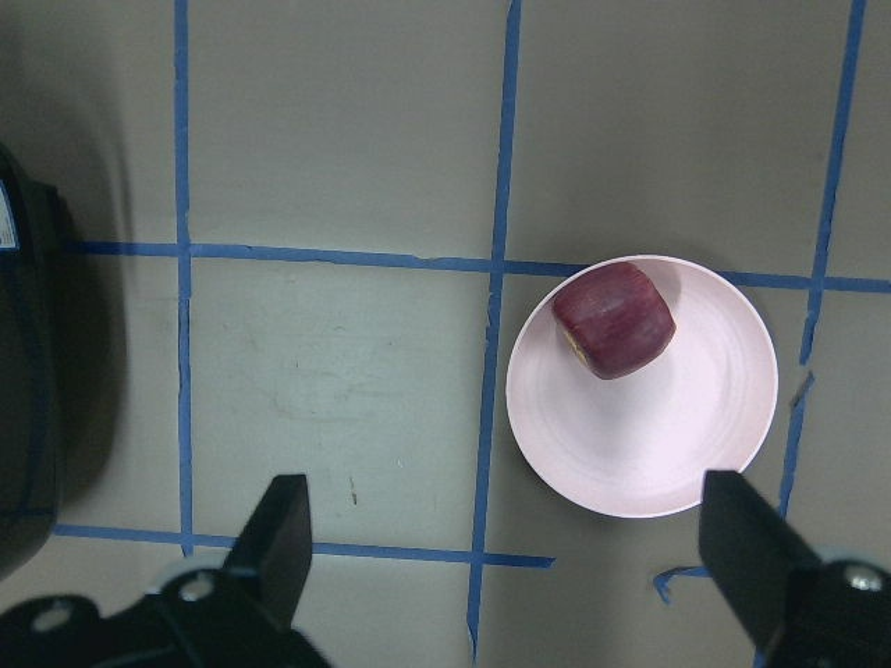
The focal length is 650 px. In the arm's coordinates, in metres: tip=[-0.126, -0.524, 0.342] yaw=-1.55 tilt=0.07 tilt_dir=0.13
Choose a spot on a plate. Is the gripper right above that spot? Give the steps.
Plate: pixel (627, 446)
Spot straight below the gripper: (485, 322)
Gap right in the picture ≈ 0.108 m
Gap up in the picture ≈ -0.097 m
Picture right, in the arm's axes = (cos(yaw), sin(yaw)) = (cos(-1.55), sin(-1.55)) = (0.021, -1.000)
Picture up, in the arm's axes = (-sin(yaw), cos(yaw)) = (1.000, 0.021)
Move = gap right × picture right + gap up × picture up = 0.108 × (0.021, -1.000) + (-0.097) × (1.000, 0.021) = (-0.095, -0.110) m
Target = tip + move = (-0.126, -0.524) + (-0.095, -0.110) = (-0.221, -0.634) m
Length of the move = √((-0.095)² + (-0.110)²) = 0.145 m
Lined up (within 0.02 m)? 0.145 ≥ 0.02, so no
